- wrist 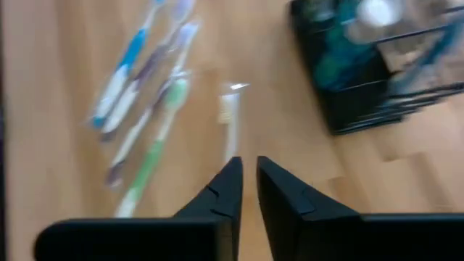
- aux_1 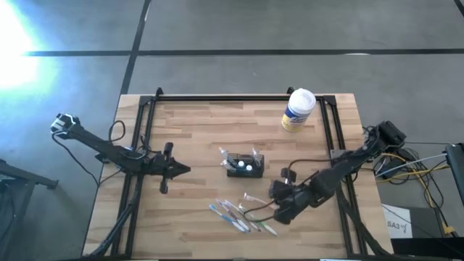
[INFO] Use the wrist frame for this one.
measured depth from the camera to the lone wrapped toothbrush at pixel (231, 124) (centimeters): 24.0
